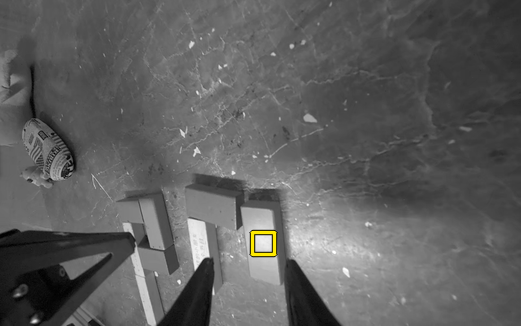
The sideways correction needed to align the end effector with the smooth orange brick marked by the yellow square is 0.4 inches right.
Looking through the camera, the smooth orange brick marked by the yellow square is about 5.8 inches away.
